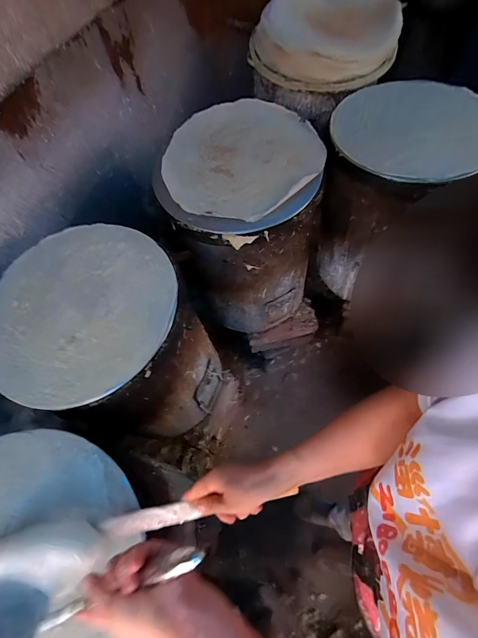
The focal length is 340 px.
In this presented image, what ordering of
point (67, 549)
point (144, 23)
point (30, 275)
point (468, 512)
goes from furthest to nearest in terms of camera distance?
point (144, 23) → point (30, 275) → point (67, 549) → point (468, 512)

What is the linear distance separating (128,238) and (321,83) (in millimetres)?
692

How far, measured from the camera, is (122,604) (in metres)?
0.277

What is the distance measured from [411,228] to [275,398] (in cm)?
82.3

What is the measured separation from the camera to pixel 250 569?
1.121 metres

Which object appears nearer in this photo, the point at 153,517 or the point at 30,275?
the point at 153,517

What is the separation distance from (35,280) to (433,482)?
70.9 cm

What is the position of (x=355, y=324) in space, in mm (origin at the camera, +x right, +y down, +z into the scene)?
(484, 24, 1396)

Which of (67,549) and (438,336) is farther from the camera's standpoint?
(438,336)

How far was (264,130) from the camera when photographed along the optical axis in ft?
2.672

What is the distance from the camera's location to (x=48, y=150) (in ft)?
2.920

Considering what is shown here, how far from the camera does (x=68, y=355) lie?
58.7 cm

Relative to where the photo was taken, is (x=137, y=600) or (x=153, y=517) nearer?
(x=137, y=600)

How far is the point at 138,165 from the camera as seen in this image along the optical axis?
1157 millimetres

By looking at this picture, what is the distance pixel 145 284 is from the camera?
0.630 metres

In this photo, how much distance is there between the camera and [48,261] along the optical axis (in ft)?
2.271

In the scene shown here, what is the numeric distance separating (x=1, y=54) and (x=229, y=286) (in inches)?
28.01

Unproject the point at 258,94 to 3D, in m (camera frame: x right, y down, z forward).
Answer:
(0.063, -0.691, 1.087)

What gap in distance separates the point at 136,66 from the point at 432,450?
125.1cm

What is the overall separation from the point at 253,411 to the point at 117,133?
1.065 meters

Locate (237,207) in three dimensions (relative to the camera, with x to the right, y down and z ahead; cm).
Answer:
(-0.3, -23.1, 72.2)

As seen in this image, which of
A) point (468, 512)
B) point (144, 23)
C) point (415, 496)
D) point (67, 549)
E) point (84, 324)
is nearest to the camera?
point (468, 512)

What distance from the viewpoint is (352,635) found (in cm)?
99.9
